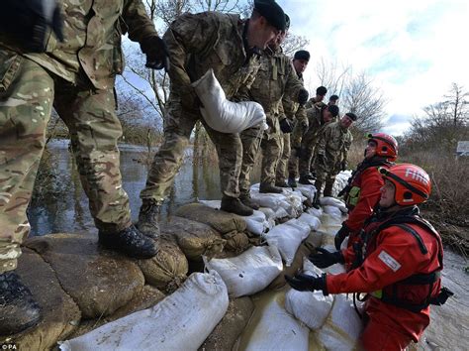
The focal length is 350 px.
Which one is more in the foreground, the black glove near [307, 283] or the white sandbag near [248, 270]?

The black glove near [307, 283] and the white sandbag near [248, 270] differ in depth, and the closer of them is the black glove.

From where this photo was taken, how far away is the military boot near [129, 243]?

The distance from the camera to the military boot near [129, 243] is 1.61 meters.

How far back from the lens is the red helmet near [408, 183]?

The camera is separated from the red helmet near [408, 183] by 1.81 meters.

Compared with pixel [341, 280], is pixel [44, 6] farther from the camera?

no

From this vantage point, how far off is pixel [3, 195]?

The picture puts pixel [3, 195] at a depth of 1.17 meters.

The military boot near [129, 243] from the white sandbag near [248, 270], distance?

The distance separating the military boot near [129, 243] and the white sandbag near [248, 270] is roughly 0.73 meters.

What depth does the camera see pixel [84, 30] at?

Looking through the camera, pixel [84, 30] is about 1.37 meters away.

